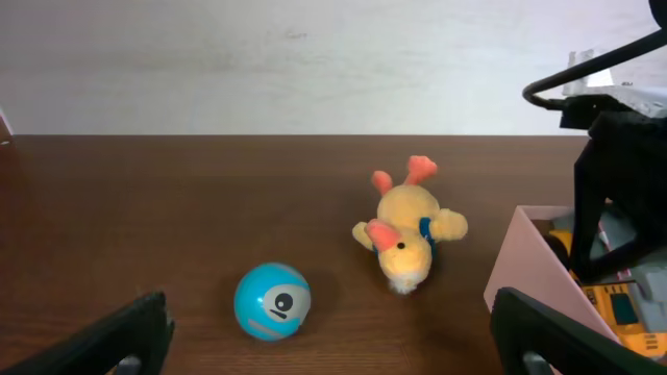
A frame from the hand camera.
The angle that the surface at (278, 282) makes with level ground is 14°.
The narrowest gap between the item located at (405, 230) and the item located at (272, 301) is 0.074m.
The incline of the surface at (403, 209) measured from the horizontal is 26°.
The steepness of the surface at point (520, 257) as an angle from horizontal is 89°.
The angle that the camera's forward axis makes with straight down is 58°.
